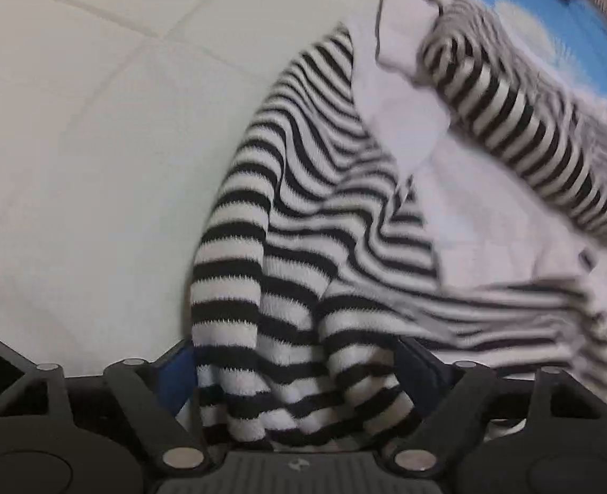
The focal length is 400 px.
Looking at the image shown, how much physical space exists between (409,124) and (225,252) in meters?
0.156

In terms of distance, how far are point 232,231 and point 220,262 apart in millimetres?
15

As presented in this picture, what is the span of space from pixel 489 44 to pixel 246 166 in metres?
0.238

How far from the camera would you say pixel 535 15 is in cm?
49.8

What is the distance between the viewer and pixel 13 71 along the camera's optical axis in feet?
0.571

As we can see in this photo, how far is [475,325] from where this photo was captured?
211mm

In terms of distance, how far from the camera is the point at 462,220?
23.3 centimetres

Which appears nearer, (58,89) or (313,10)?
(58,89)

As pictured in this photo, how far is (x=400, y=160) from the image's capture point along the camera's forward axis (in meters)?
0.228

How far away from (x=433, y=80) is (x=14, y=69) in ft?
0.959

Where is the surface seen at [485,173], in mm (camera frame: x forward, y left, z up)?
(254, -127, 52)

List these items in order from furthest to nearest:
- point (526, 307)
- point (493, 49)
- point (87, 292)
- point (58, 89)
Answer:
point (493, 49) > point (526, 307) > point (58, 89) > point (87, 292)

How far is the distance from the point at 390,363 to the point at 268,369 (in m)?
0.054

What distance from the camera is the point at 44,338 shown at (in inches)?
5.72

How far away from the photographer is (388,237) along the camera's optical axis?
0.208 m

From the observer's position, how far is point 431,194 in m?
0.230

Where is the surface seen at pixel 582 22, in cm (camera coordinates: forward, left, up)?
(64.0, -65.2, 52.5)

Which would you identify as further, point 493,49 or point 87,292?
point 493,49

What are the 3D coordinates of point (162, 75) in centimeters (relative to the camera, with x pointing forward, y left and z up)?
(20.6, 8.3, 10.0)

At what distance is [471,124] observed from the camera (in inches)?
10.41

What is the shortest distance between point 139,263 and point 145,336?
3.4cm

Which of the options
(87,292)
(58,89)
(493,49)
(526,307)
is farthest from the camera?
(493,49)

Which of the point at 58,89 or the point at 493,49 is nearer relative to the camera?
the point at 58,89
